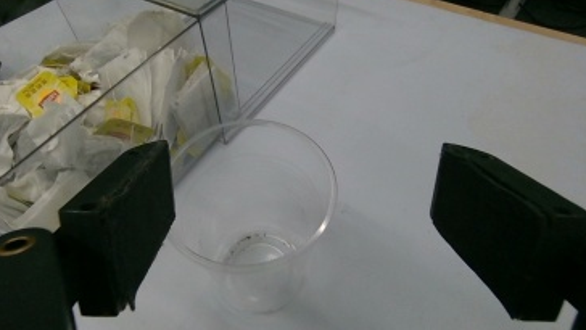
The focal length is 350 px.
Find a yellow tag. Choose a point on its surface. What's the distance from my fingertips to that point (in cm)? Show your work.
Where the fingertips would meet: pixel (300, 169), depth ≈ 11.2 cm
Yellow tag: pixel (44, 89), depth ≈ 23.0 cm
Ahead = object depth − fingertip depth = 23.0 − 11.2 = 11.8 cm
Right of the fingertips ≈ -16.1 cm
Down from the fingertips ≈ -4.6 cm
Straight-line distance = √(ahead² + right² + down²) = √(11.8² + (-16.1)² + (-4.6)²) = 20.5 cm
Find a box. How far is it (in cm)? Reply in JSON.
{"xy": [137, 49], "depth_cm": 22.1}
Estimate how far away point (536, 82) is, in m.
0.301
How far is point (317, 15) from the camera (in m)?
0.313
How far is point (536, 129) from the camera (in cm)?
26.9
